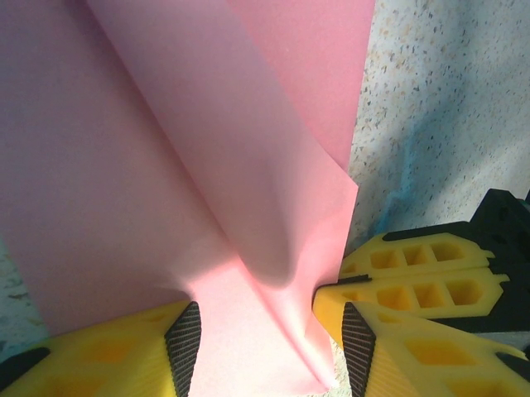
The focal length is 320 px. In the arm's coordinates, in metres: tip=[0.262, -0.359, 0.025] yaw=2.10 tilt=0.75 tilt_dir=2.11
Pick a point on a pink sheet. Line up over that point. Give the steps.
Pink sheet: at (218, 198)
Spot straight below the gripper: (238, 289)
Offset right in the picture: about -0.005 m
Offset up in the picture: about 0.034 m
Picture right, in the arm's axes = (cos(yaw), sin(yaw)) = (cos(2.10), sin(2.10)) = (-0.505, 0.863)
Picture up, in the arm's axes = (-sin(yaw), cos(yaw)) = (-0.863, -0.505)
Move = offset right * picture right + offset up * picture up = -0.005 * (-0.505, 0.863) + 0.034 * (-0.863, -0.505) = (-0.027, -0.021) m
New position = tip + move = (0.262, -0.359) + (-0.027, -0.021) = (0.235, -0.380) m
Length of the move = sqrt((-0.027)^2 + (-0.021)^2) = 0.034 m
Lined up before the move (within 0.02 m)? 0.034 >= 0.02, so no
